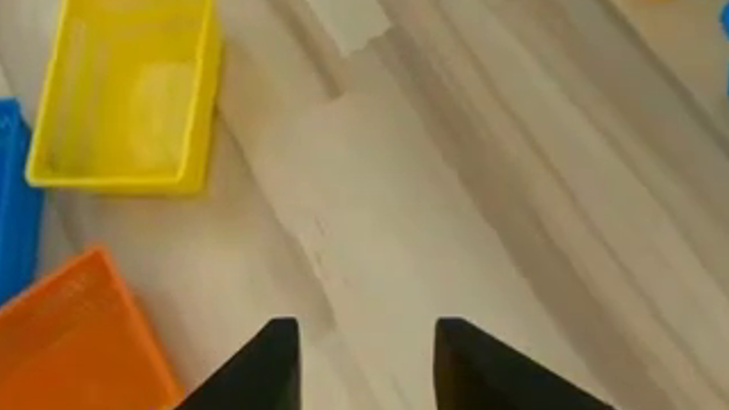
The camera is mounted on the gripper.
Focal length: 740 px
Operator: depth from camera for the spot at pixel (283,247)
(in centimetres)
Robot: 48.2 cm
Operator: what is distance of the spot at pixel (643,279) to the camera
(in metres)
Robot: 0.439 m
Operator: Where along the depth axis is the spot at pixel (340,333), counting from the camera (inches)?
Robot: 18.0 in
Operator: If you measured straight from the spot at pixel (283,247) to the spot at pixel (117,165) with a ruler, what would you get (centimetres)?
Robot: 14.3 cm
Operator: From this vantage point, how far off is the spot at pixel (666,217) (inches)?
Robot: 17.6 in
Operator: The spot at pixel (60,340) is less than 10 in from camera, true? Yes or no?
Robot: no
